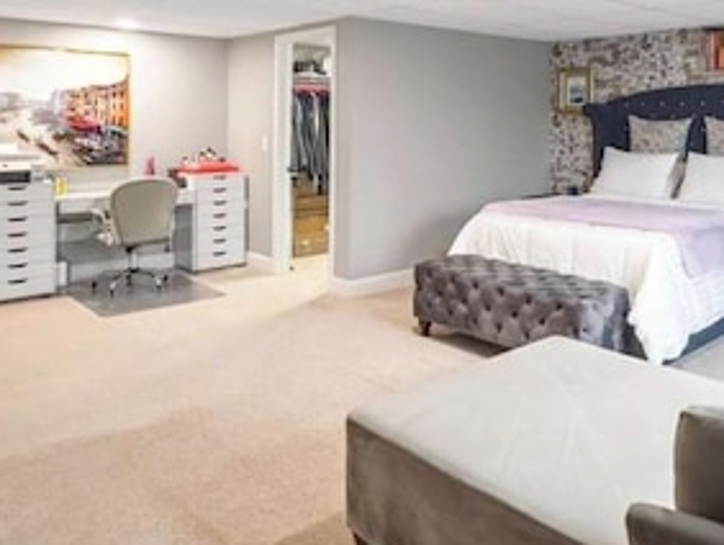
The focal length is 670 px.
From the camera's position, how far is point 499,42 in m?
5.91

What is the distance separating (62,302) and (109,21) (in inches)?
88.4

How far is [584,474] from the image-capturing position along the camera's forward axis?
5.68ft

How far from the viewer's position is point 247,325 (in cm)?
482

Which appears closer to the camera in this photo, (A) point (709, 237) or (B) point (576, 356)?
(B) point (576, 356)

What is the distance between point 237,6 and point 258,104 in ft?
5.66

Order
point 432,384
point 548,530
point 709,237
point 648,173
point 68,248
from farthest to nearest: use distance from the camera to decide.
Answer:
point 68,248, point 648,173, point 709,237, point 432,384, point 548,530

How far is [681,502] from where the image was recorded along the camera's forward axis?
1.26 metres

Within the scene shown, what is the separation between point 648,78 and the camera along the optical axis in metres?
5.52

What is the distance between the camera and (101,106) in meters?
6.05

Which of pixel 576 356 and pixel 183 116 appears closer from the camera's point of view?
pixel 576 356

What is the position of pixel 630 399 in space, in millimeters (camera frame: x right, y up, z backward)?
(849, -382, -2089)

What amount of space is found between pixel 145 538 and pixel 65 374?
70.7 inches

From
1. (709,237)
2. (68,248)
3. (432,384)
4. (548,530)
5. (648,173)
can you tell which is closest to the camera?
(548,530)

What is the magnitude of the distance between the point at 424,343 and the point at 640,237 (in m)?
1.47

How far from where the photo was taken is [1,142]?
5.66 m

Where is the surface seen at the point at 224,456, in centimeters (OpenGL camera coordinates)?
(-52, -70, -302)

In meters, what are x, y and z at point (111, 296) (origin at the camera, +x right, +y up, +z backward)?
(-1.88, -0.11, -5.67)

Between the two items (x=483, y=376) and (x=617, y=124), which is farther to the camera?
(x=617, y=124)

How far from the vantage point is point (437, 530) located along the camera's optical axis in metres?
1.89

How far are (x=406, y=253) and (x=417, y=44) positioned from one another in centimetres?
176

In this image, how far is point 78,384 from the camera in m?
3.87

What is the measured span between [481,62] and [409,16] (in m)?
1.21
